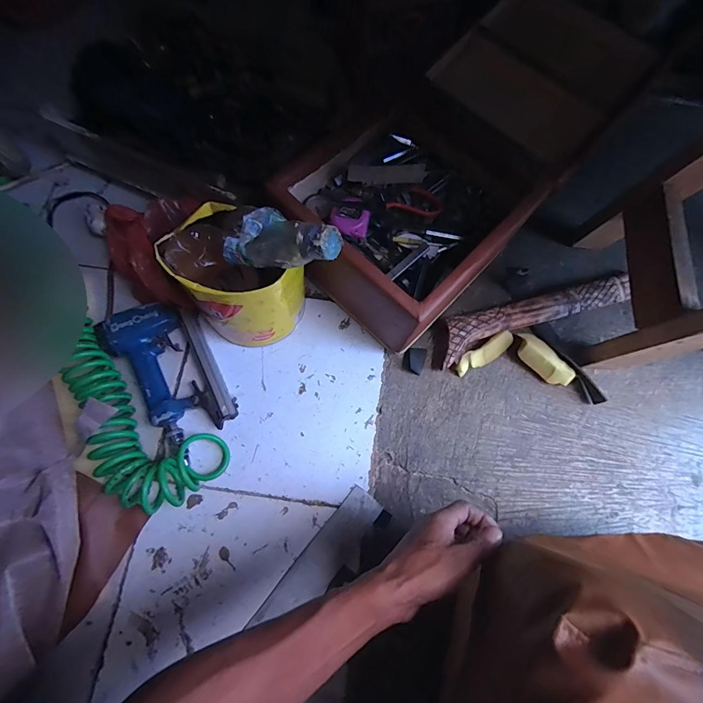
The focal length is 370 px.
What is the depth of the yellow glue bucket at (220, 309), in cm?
50.7
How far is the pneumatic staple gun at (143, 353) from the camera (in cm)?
52.4
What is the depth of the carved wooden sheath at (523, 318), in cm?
58.5
